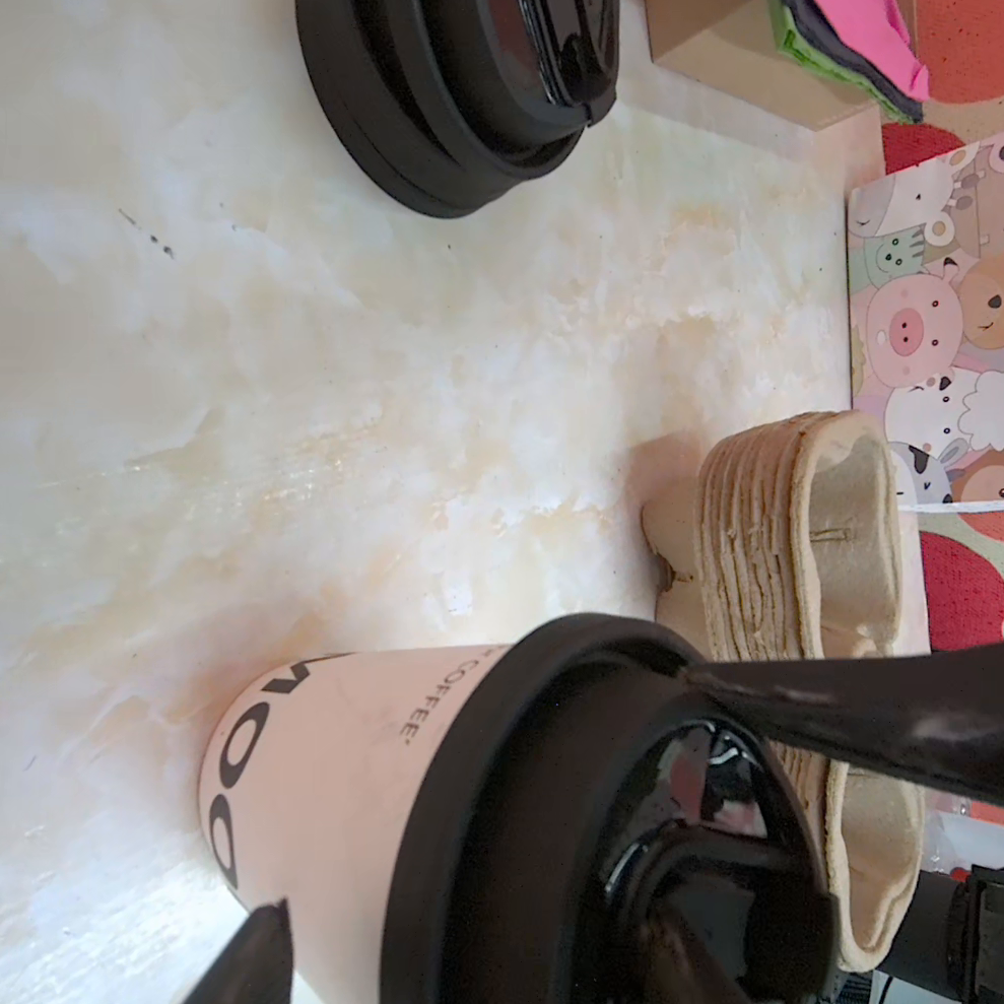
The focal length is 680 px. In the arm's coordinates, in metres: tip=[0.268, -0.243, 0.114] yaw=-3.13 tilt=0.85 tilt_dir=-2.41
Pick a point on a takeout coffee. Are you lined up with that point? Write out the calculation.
Takeout coffee: pixel (345, 793)
Where the gripper would land if it went straight down: (456, 940)
Gap right in the image ≈ 0.002 m
Gap up in the image ≈ 0.011 m
Image right, in the arm's axes = (cos(yaw), sin(yaw)) = (cos(-3.13), sin(-3.13)) = (-1.000, -0.012)
Image up, in the arm's axes = (-sin(yaw), cos(yaw)) = (0.012, -1.000)
Move = gap right × image right + gap up × image up = 0.002 × (-1.000, -0.012) + 0.011 × (0.012, -1.000) = (-0.002, -0.011) m
Target = tip + move = (0.268, -0.243) + (-0.002, -0.011) = (0.266, -0.254) m
Distance to move = √((-0.002)² + (-0.011)²) = 0.011 m
Lined up (within 0.02 m)? 0.011 < 0.02, so yes
